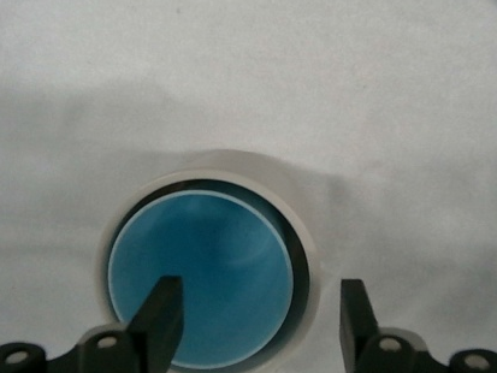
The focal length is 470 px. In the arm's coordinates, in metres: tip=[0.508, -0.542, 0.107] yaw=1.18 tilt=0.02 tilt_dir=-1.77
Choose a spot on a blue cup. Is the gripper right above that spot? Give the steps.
Blue cup: at (200, 291)
Going straight down, the gripper lands at: (266, 284)
Gap right in the picture ≈ -0.028 m
Gap up in the picture ≈ -0.005 m
Picture right, in the arm's axes = (cos(yaw), sin(yaw)) = (cos(1.18), sin(1.18)) = (0.381, 0.925)
Picture up, in the arm's axes = (-sin(yaw), cos(yaw)) = (-0.925, 0.381)
Move = gap right × picture right + gap up × picture up = -0.028 × (0.381, 0.925) + (-0.005) × (-0.925, 0.381) = (-0.006, -0.028) m
New position = tip + move = (0.508, -0.542) + (-0.006, -0.028) = (0.502, -0.570) m
Distance to move = √((-0.006)² + (-0.028)²) = 0.029 m
Lined up (within 0.02 m)? 0.029 ≥ 0.02, so no
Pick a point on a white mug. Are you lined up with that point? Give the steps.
White mug: at (305, 241)
Going straight down, the gripper lands at: (266, 284)
Gap right in the picture ≈ 0.016 m
Gap up in the picture ≈ 0.017 m
Picture right, in the arm's axes = (cos(yaw), sin(yaw)) = (cos(1.18), sin(1.18)) = (0.381, 0.925)
Picture up, in the arm's axes = (-sin(yaw), cos(yaw)) = (-0.925, 0.381)
Move = gap right × picture right + gap up × picture up = 0.016 × (0.381, 0.925) + 0.017 × (-0.925, 0.381) = (-0.010, 0.021) m
New position = tip + move = (0.508, -0.542) + (-0.010, 0.021) = (0.498, -0.521) m
Distance to move = √((-0.010)² + 0.021²) = 0.023 m
Lined up (within 0.02 m)? 0.023 ≥ 0.02, so no
